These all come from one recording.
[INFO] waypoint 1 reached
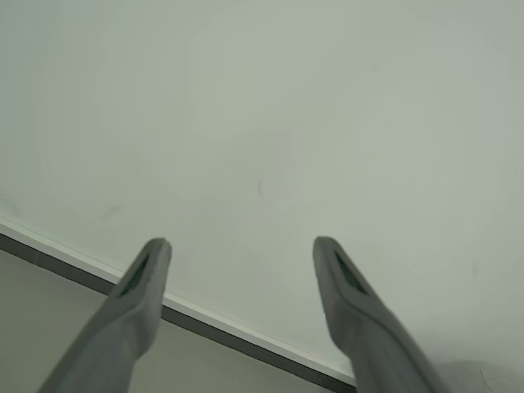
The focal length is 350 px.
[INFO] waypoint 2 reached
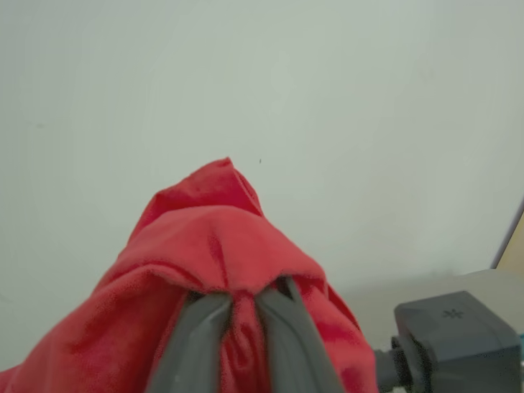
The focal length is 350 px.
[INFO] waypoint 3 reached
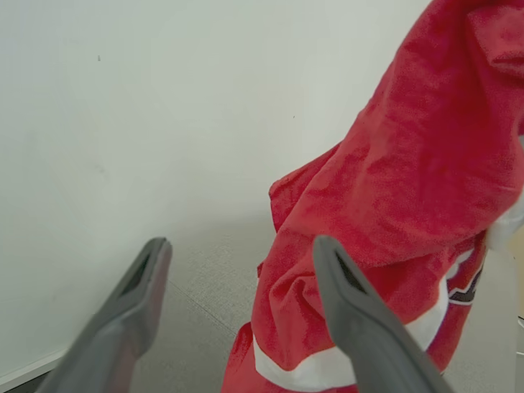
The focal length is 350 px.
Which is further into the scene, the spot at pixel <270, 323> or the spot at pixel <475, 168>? The spot at pixel <270, 323>
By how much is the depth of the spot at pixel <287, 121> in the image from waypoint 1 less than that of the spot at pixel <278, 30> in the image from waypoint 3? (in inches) 8.1 inches
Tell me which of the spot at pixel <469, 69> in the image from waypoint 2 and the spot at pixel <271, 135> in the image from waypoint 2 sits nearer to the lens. The spot at pixel <271, 135> in the image from waypoint 2
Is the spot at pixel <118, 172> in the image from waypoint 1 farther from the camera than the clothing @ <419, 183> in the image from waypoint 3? Yes
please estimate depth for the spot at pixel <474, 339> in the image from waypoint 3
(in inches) 22.6 inches
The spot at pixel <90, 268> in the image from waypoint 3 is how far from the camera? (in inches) 23.5 inches
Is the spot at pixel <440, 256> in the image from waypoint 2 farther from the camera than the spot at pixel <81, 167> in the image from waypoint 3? Yes
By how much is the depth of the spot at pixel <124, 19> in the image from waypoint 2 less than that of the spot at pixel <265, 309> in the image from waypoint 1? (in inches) 10.2 inches
